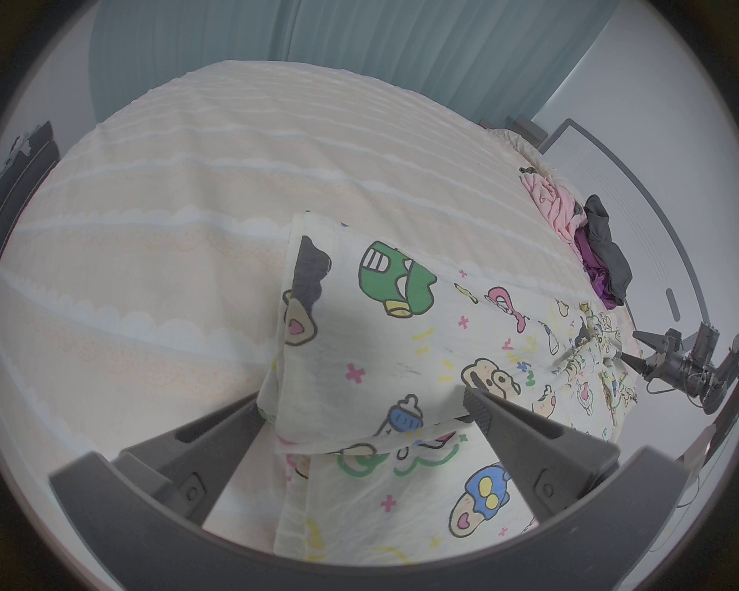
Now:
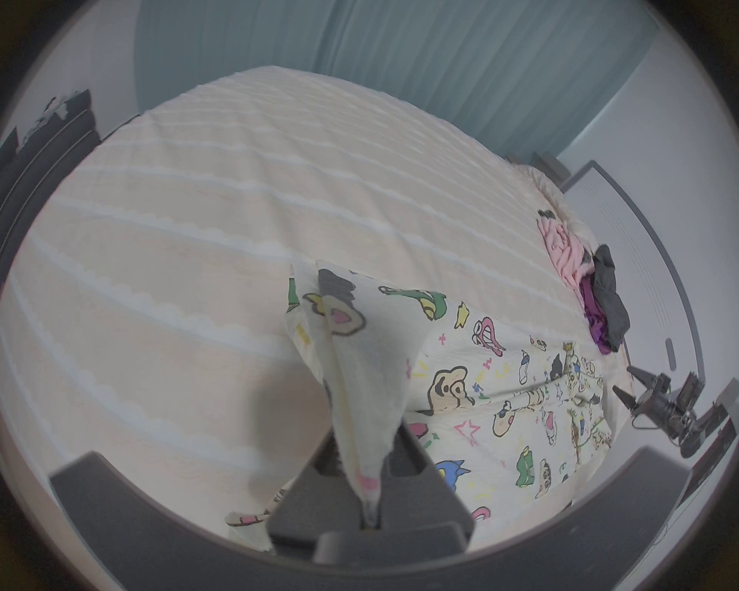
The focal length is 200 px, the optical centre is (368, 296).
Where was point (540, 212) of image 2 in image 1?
[522, 170]
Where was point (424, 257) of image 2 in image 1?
[391, 205]
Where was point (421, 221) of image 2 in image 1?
[384, 169]
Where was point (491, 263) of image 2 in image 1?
[477, 212]
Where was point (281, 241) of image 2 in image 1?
[202, 205]
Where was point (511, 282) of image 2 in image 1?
[503, 233]
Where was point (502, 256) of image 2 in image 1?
[489, 206]
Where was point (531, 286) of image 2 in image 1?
[526, 238]
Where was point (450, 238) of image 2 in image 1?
[423, 186]
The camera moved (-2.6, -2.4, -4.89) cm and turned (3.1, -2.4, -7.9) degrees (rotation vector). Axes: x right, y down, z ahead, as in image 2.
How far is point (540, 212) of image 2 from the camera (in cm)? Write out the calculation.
In image 1: (522, 170)
Lens distortion: too large to triangulate
Depth ≈ 58.0 cm
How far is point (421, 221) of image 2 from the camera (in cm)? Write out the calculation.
In image 1: (384, 169)
Lens distortion: too large to triangulate
Depth ≈ 24.9 cm
